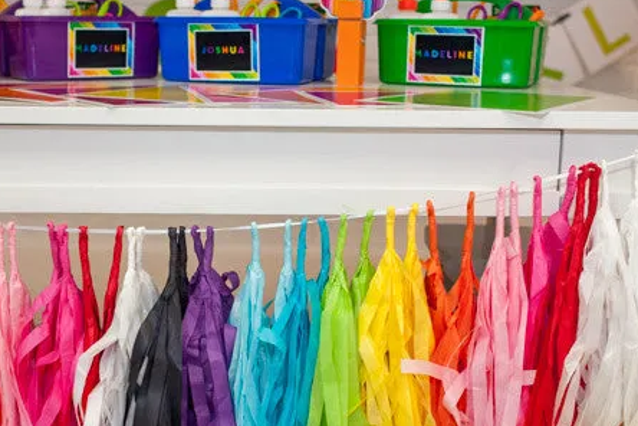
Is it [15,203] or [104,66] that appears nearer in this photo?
[15,203]

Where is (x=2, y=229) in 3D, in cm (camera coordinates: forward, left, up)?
(137, 42, -2)

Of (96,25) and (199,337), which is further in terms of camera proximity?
(96,25)

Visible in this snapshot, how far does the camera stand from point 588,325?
4.79 ft

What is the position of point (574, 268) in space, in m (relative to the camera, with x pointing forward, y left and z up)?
(1.46, -0.34, -0.08)

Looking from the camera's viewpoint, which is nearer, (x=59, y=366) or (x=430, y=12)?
(x=59, y=366)

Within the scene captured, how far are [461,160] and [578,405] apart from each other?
381 millimetres

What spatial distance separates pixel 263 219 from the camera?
3.23 m

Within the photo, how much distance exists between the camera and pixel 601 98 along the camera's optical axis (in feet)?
5.60

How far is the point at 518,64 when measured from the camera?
175cm

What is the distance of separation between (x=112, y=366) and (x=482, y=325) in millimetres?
503

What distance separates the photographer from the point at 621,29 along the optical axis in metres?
3.34

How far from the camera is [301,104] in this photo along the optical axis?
1469mm

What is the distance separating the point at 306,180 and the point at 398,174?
0.13m

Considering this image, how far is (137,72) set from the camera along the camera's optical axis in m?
1.80

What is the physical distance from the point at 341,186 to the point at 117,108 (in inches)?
12.9

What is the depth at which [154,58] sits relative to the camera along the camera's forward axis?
6.04 ft

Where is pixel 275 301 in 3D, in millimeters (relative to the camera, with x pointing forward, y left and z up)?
(1436, 60, -120)

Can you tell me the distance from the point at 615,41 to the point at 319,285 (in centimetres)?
221

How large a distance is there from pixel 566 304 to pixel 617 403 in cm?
15

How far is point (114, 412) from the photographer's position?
1.40 metres
